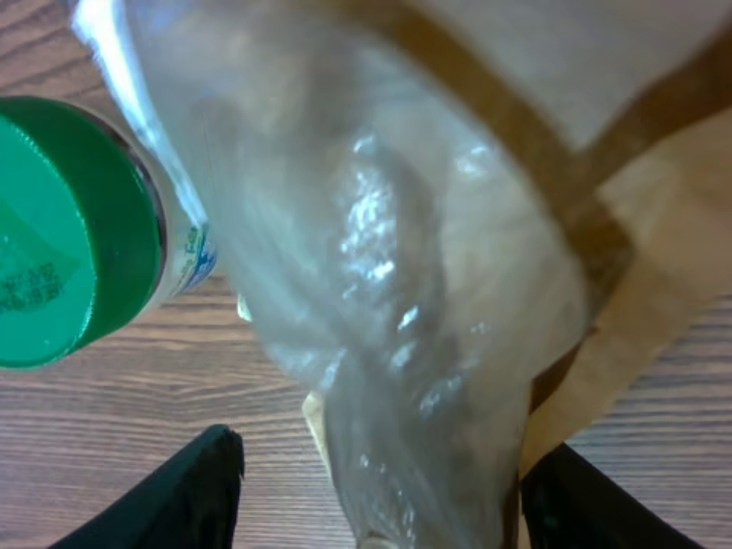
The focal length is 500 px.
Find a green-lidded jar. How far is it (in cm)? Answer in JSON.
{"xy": [22, 229], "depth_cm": 11.2}
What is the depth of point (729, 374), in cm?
17.0
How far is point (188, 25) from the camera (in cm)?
17.3
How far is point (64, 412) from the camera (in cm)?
24.1
